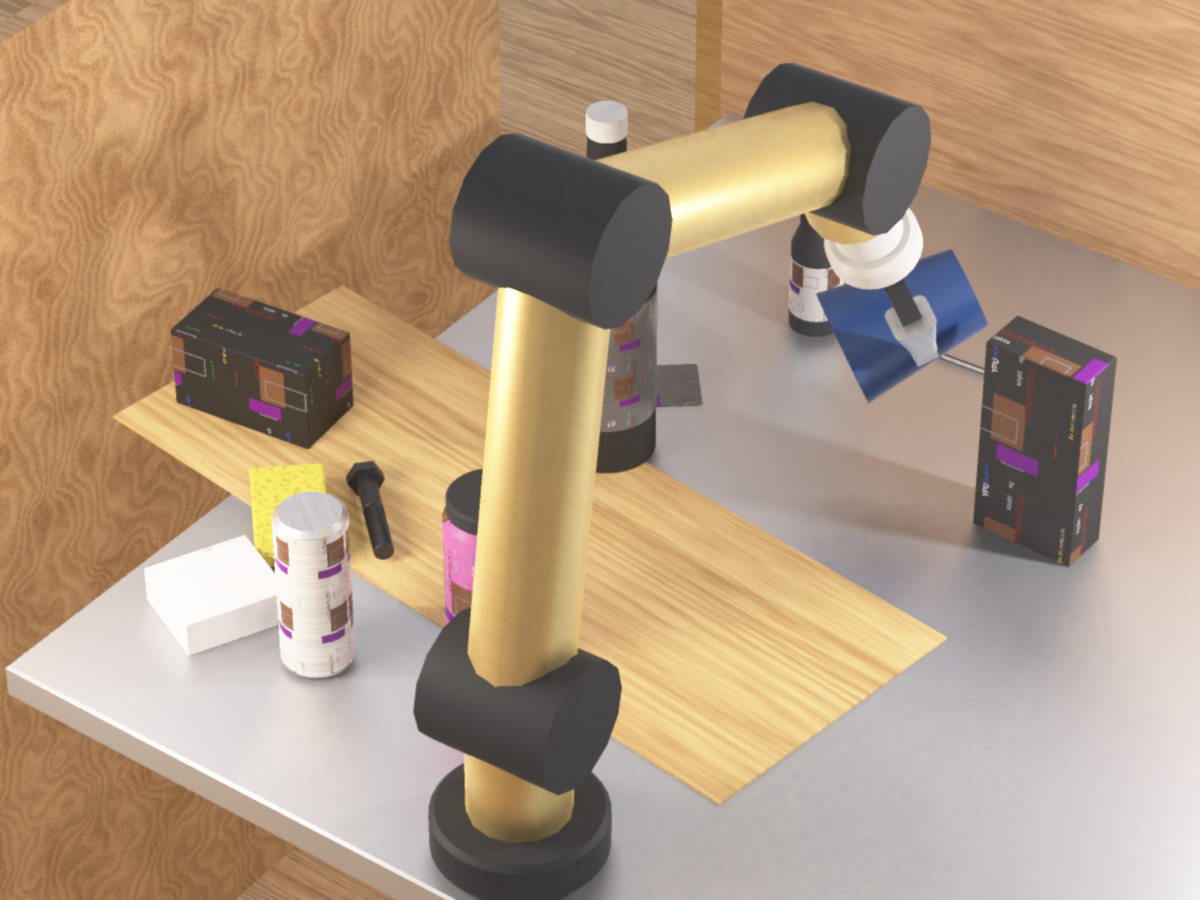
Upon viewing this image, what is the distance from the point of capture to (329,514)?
270.0 cm

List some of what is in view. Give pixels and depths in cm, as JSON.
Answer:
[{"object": "can", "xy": [314, 584], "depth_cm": 270.9}, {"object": "cup", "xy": [875, 334], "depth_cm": 285.0}]

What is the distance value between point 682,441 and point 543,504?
1.840 feet

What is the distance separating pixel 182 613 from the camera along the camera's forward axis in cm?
277.8

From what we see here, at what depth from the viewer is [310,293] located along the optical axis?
3.419 meters

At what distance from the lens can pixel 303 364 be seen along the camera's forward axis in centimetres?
294.3

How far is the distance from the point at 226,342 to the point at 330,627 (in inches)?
12.72

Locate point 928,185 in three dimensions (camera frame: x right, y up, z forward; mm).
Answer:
(276, 223, 3266)

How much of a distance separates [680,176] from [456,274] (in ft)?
3.871

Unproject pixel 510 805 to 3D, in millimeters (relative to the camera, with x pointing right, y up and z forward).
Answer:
(-59, -235, 2561)

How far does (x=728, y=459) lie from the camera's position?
296.9 centimetres

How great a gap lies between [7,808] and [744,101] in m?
0.877

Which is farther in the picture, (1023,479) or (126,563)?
(126,563)

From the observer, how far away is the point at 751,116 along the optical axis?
266.7 cm

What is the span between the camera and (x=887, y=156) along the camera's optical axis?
264.4 cm

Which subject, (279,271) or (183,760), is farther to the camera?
(279,271)

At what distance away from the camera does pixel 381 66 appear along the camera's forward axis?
3.380 m
